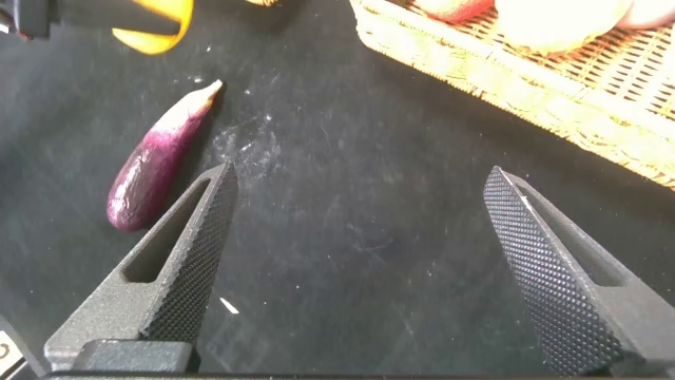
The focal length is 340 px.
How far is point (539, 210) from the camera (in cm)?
10.5
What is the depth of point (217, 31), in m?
0.368
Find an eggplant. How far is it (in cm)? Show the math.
Position in the image: (159, 158)
Edges: (120, 229), (188, 93)
Size in the image = sqrt((188 - 120)^2 + (229 - 93)^2) = 152 px
Actual size: about 14.8 cm
Distance from the camera = focal length * actual size / size in the image = 340 * 14.8 / 152 = 33.1 cm
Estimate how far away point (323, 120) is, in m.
0.313
